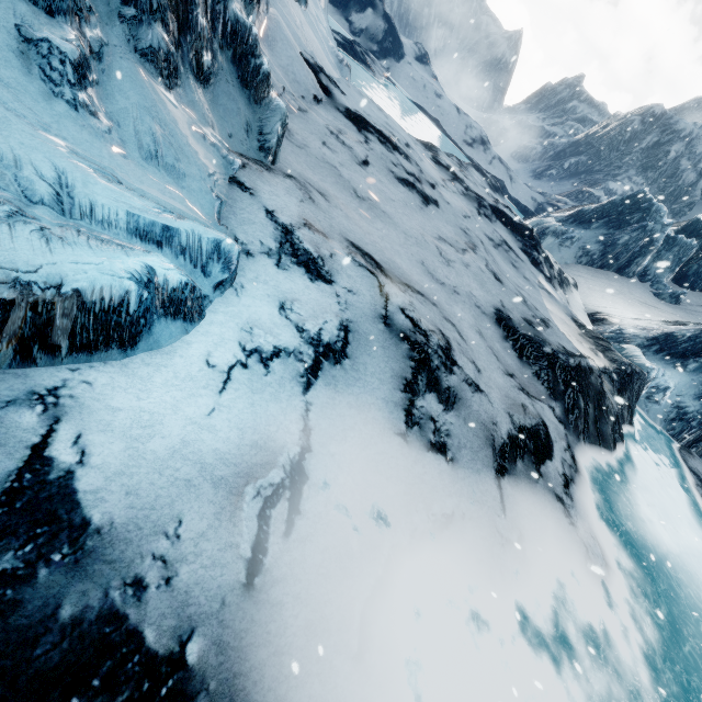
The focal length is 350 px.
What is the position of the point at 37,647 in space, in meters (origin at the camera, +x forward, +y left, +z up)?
(1.75, 1.56, -1.48)

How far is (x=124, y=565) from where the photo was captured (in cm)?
223

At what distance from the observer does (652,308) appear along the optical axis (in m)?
24.0

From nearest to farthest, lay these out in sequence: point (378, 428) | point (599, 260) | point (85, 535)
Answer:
1. point (85, 535)
2. point (378, 428)
3. point (599, 260)

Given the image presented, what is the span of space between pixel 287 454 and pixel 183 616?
1526 mm

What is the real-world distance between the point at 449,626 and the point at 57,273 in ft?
15.9

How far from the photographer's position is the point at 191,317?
359 cm

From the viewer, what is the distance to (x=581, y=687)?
451cm

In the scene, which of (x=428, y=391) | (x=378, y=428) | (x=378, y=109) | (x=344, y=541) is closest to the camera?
(x=344, y=541)

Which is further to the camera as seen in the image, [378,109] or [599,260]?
[599,260]

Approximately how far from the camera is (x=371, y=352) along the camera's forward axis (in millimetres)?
5289

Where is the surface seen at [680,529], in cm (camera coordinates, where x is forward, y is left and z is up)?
(1075, -1009, -546)

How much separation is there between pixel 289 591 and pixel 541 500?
198 inches

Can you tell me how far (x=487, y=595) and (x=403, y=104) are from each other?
126 ft

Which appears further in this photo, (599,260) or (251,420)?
(599,260)

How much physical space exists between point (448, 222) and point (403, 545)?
12.2 m

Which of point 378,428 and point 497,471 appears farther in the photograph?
point 497,471

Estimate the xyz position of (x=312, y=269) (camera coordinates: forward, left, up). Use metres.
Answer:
(5.31, 0.59, 1.24)

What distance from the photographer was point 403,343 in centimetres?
580

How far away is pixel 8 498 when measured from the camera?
2.03m

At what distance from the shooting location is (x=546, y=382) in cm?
904

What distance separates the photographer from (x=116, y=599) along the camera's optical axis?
2.09m

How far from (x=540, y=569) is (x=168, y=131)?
7918 millimetres
